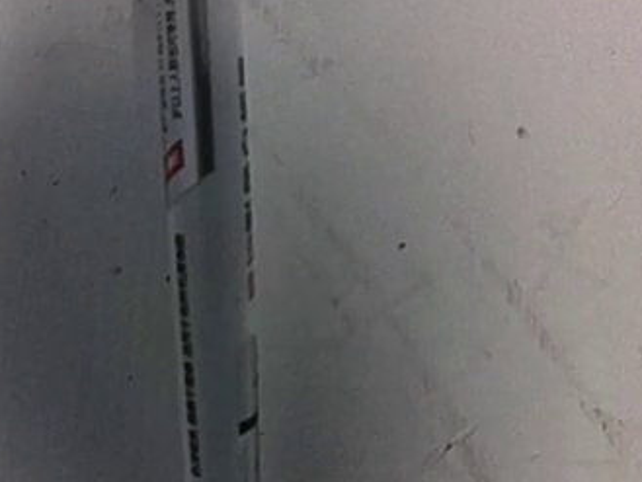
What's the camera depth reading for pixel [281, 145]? 120 millimetres
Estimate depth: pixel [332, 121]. 123 millimetres
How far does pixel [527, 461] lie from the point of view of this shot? 112 millimetres
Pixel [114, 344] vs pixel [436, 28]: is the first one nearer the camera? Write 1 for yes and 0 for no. 1
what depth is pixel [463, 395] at 114 millimetres
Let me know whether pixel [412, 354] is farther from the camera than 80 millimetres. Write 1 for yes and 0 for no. 1
